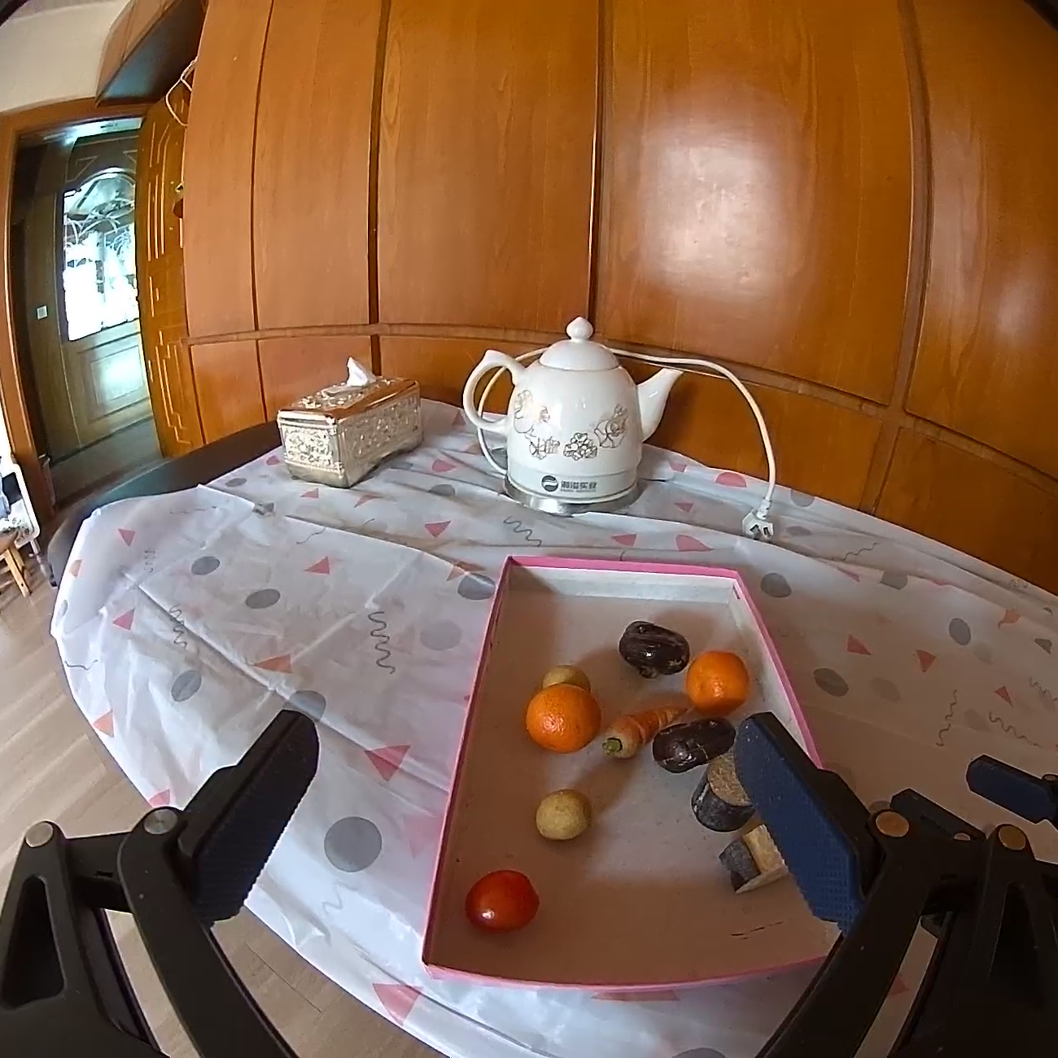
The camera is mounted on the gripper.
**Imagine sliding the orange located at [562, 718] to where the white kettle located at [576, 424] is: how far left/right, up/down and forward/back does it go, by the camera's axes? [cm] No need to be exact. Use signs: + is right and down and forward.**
[+3, -21, +22]

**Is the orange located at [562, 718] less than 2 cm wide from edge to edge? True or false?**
false

